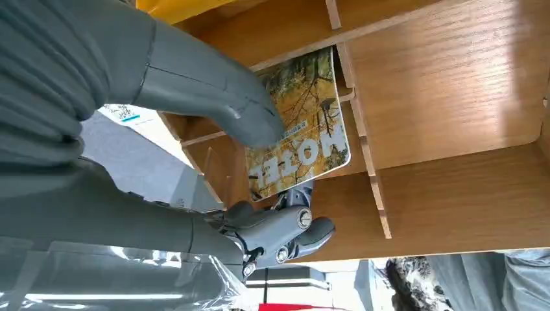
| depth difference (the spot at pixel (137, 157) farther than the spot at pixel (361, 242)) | 1.389 m |
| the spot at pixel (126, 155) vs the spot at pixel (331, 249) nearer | the spot at pixel (331, 249) |
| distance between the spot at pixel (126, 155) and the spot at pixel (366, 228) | 1.640 m |
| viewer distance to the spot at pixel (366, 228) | 0.220 m |
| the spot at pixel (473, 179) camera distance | 0.205 m |
